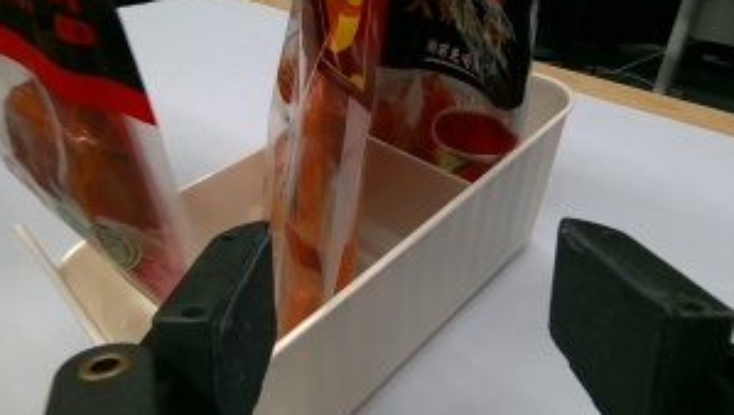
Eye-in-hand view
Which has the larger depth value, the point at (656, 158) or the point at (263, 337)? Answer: point at (656, 158)
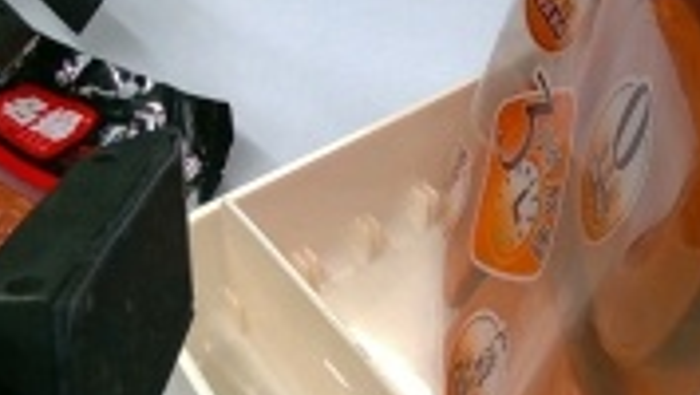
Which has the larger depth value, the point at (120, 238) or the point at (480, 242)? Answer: point at (480, 242)
